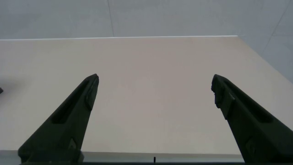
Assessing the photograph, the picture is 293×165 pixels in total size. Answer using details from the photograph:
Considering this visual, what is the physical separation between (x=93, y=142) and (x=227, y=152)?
0.29 meters

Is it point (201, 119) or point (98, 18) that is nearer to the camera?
point (201, 119)

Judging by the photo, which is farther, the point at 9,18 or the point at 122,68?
the point at 9,18

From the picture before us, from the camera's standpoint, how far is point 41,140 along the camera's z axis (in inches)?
2.50

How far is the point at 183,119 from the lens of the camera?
367mm

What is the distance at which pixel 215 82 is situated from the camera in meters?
0.12

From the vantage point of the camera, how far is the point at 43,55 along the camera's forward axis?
0.62m

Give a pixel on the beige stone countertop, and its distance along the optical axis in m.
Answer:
(151, 68), 0.515 m

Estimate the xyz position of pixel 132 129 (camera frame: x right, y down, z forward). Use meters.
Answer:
(-0.033, 0.112, 0.352)

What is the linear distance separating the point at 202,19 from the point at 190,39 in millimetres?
115

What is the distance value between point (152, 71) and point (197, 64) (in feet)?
0.54

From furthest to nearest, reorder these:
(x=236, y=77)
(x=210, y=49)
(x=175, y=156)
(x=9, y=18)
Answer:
(x=9, y=18) > (x=210, y=49) > (x=236, y=77) > (x=175, y=156)

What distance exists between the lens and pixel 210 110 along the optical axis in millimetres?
383

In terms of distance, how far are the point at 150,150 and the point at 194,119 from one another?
130 mm

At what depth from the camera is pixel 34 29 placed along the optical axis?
29.52 inches

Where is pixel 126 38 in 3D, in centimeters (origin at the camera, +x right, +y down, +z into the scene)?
(-8.9, -19.9, 68.8)

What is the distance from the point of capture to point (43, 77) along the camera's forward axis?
1.667 ft

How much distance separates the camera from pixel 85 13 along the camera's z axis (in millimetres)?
683
